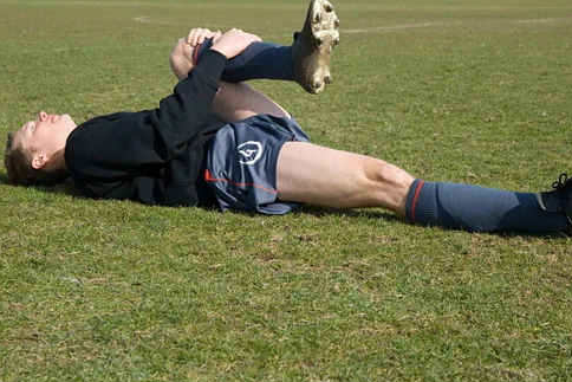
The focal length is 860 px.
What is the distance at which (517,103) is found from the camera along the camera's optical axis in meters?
8.93

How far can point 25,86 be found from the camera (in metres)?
10.3

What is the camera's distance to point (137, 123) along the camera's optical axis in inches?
183

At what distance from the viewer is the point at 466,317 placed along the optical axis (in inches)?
130

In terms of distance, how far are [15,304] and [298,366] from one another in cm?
129

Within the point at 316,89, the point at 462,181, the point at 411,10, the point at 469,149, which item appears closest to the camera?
the point at 316,89

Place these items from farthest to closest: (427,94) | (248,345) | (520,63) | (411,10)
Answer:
1. (411,10)
2. (520,63)
3. (427,94)
4. (248,345)

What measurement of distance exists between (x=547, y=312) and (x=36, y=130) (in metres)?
3.17

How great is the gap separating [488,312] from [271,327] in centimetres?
86

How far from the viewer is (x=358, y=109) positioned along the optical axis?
872 cm

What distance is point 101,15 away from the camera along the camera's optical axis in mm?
25861

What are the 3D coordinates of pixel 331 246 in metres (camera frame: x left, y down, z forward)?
(-0.22, 0.27, 4.20)

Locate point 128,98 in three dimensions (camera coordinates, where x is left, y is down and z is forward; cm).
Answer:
(173, -101, 942)

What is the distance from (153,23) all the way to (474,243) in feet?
64.2

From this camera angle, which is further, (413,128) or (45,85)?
(45,85)

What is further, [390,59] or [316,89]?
[390,59]

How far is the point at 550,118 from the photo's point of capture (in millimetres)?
7982

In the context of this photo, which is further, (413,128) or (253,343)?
(413,128)

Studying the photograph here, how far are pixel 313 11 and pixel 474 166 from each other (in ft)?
6.83

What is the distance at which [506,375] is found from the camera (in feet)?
9.31

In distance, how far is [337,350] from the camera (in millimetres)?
3038

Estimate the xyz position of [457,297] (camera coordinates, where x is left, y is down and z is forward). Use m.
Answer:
(-0.70, 0.44, 3.50)

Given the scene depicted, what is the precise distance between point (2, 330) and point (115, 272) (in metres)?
0.71
